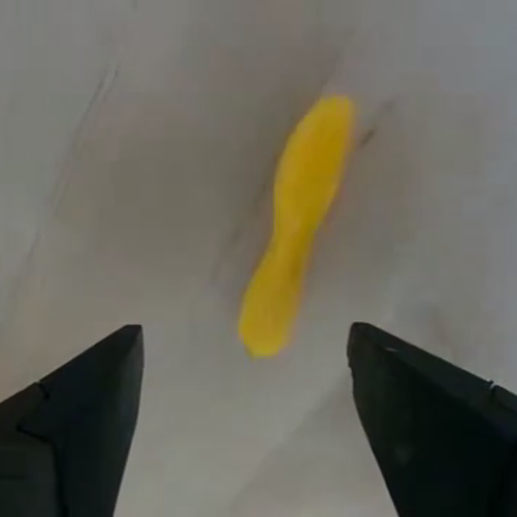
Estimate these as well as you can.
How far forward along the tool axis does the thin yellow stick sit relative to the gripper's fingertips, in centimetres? 2.7 centimetres
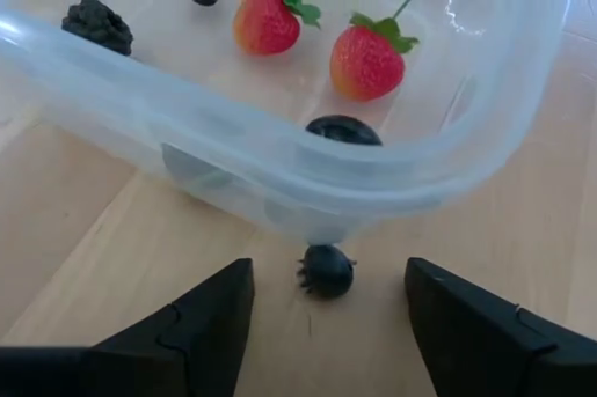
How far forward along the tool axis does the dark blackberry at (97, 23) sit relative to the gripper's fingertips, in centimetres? 5.5 centimetres
